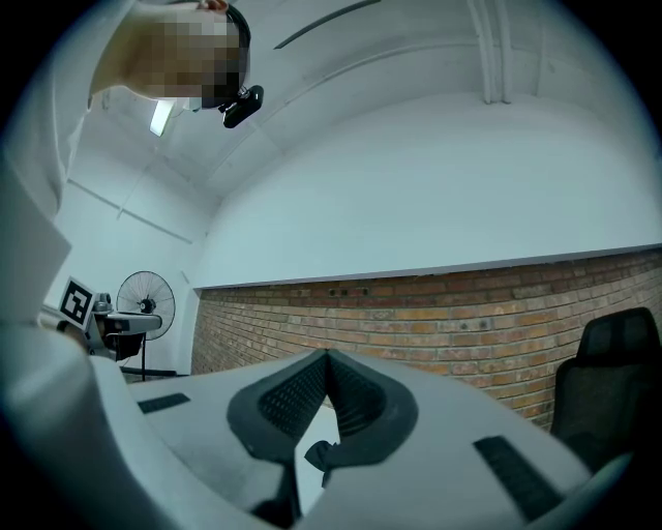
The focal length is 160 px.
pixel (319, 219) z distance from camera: 0.918 m
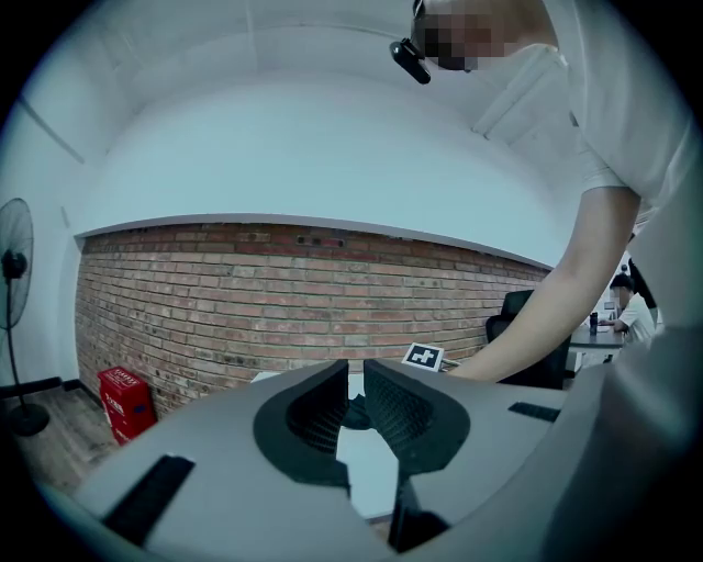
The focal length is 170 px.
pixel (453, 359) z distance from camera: 0.808 m
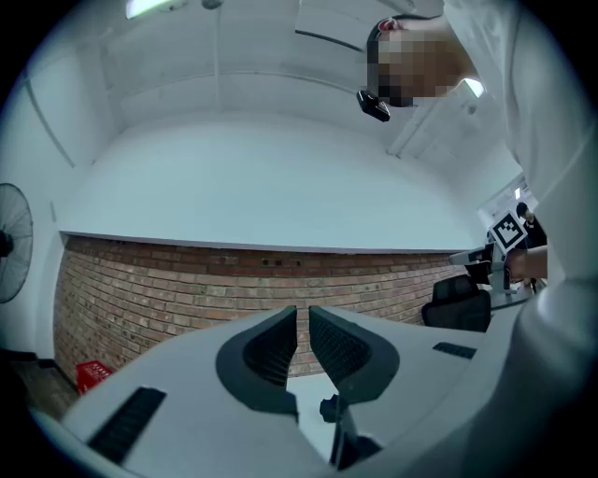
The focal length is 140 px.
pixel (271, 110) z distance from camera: 1.321 m
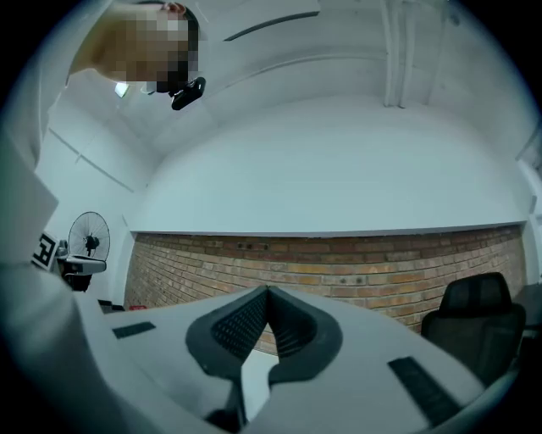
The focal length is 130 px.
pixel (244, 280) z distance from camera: 0.740 m
